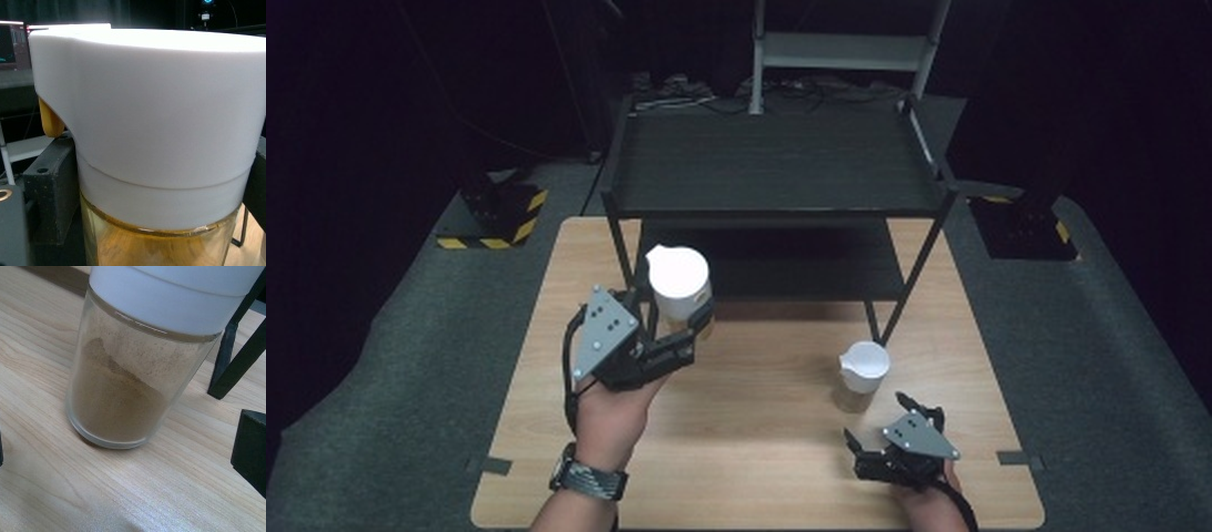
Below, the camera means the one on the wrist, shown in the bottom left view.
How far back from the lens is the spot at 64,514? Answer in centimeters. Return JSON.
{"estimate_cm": 7}
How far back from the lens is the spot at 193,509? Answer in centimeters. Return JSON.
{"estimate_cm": 9}
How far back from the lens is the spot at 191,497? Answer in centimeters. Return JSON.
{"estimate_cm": 9}
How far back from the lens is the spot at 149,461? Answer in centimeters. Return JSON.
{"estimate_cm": 9}
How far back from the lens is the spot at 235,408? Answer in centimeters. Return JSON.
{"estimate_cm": 14}
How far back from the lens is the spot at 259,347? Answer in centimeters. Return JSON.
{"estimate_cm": 12}
